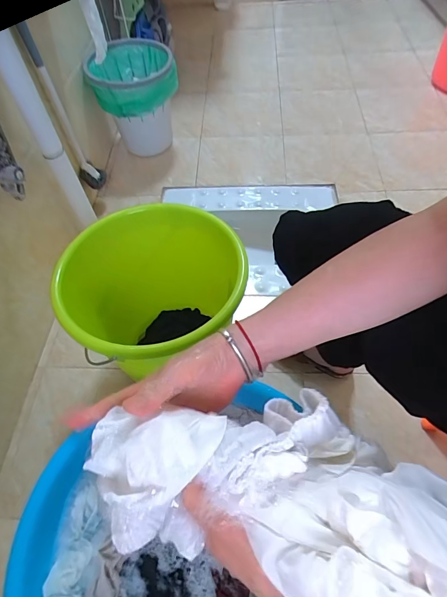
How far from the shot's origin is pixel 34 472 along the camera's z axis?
701mm

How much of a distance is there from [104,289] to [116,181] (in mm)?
566

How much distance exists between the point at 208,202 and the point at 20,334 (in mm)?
659

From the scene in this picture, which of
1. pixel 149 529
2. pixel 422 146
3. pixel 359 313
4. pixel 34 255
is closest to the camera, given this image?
pixel 149 529

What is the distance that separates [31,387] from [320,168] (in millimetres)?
1040

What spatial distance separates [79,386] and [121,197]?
0.622 meters

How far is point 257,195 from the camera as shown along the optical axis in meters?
1.111

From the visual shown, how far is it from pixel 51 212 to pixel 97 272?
0.954 feet

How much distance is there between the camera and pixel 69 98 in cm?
99.3

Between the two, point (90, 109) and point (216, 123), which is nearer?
point (90, 109)

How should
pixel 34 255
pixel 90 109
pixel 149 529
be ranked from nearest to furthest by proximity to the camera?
pixel 149 529
pixel 34 255
pixel 90 109

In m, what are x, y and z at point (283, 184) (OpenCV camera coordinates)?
(0.196, -0.370, 1.138)

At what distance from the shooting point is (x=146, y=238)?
0.680 m

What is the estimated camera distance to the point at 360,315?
319 mm

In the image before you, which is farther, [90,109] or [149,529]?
[90,109]

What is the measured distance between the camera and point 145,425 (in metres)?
0.266

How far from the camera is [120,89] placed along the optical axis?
38.32 inches

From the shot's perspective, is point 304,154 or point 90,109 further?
point 304,154

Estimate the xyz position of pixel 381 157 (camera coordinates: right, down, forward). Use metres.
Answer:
(0.518, -0.462, 1.148)

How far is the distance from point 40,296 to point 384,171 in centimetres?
107.1

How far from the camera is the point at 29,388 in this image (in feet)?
2.563

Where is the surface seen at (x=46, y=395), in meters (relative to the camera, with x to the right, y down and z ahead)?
(-0.397, 0.217, 0.785)

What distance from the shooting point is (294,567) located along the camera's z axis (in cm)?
22.8
